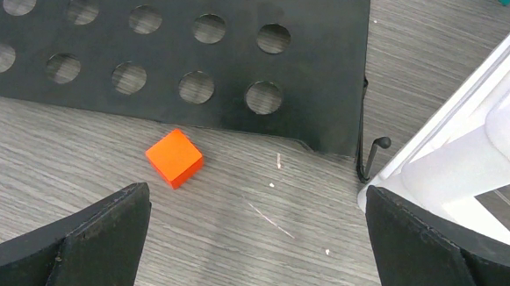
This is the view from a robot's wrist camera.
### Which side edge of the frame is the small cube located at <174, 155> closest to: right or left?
left

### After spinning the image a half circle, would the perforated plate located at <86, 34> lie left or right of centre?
right

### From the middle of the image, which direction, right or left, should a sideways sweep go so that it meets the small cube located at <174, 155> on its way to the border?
left

